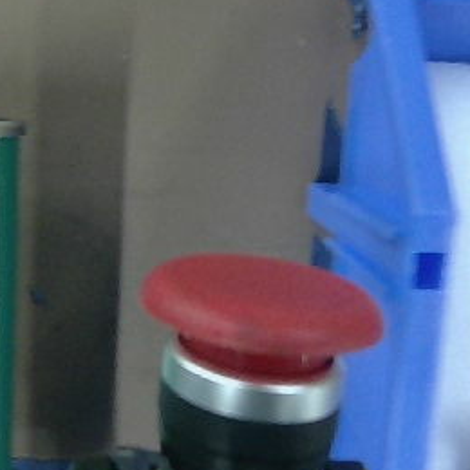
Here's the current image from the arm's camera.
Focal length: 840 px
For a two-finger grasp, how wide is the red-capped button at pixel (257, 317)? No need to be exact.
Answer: It's about 0.04 m across.
